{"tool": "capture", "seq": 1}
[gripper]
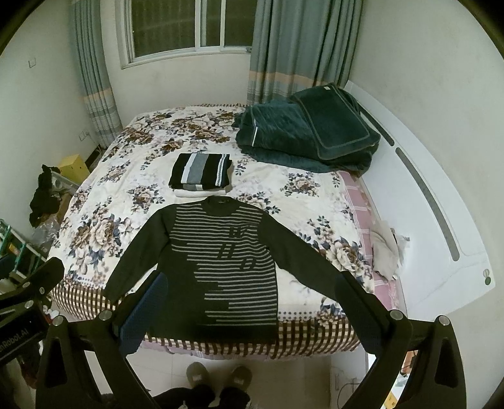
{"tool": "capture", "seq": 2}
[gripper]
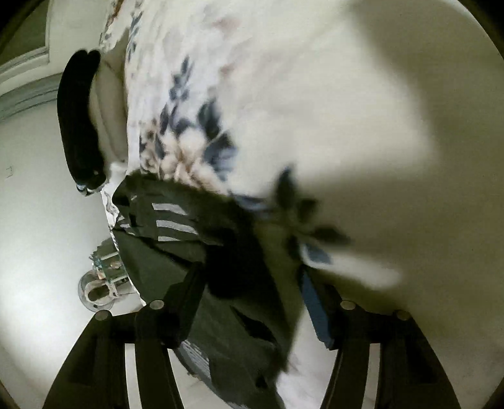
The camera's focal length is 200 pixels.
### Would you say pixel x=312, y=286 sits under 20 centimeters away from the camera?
Yep.

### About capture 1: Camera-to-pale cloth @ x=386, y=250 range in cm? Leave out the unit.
66.6

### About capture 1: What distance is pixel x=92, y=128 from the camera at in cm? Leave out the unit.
149.0

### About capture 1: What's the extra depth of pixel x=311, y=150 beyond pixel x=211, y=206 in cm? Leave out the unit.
15.5

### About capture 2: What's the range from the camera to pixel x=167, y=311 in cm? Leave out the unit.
7.1

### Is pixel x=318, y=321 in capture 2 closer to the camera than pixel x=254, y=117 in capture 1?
Yep.

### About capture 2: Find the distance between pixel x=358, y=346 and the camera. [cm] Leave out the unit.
5.0

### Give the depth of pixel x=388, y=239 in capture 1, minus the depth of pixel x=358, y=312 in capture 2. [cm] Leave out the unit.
61.9

